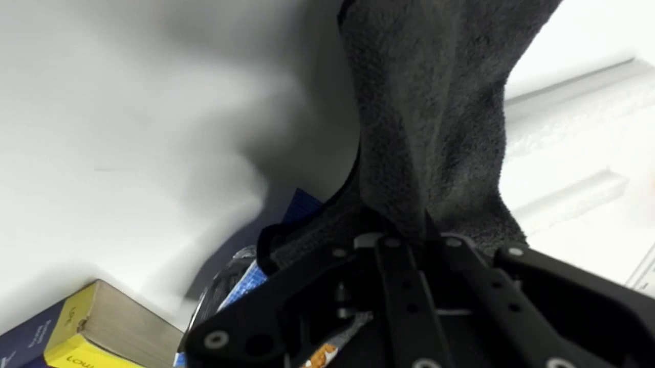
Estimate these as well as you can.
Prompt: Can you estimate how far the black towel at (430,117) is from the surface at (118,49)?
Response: 13.8 cm.

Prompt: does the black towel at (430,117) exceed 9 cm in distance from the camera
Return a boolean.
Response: True

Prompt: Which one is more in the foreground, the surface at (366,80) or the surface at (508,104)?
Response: The surface at (366,80).

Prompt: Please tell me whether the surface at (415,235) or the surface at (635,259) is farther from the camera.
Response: The surface at (635,259).

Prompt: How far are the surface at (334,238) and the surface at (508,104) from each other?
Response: 19.1 cm.

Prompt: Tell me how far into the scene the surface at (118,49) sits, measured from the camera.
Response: 16.6 cm.

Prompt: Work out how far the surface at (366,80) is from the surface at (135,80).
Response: 11.5 cm.

